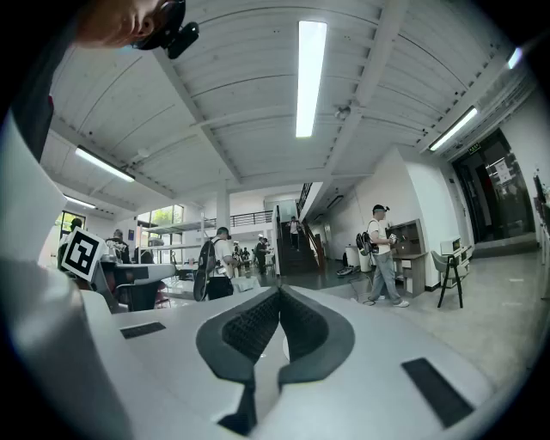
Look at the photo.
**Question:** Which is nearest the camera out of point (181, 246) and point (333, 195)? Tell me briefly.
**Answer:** Point (181, 246), I think.

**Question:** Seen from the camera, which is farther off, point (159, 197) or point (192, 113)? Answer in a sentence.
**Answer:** I think point (159, 197).

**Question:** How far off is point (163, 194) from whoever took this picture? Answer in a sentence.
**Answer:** The camera is 2.89 metres from point (163, 194).

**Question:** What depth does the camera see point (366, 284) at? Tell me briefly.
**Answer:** Depth: 2.50 metres.

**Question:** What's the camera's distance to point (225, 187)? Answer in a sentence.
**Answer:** It's roughly 3.08 metres from the lens.

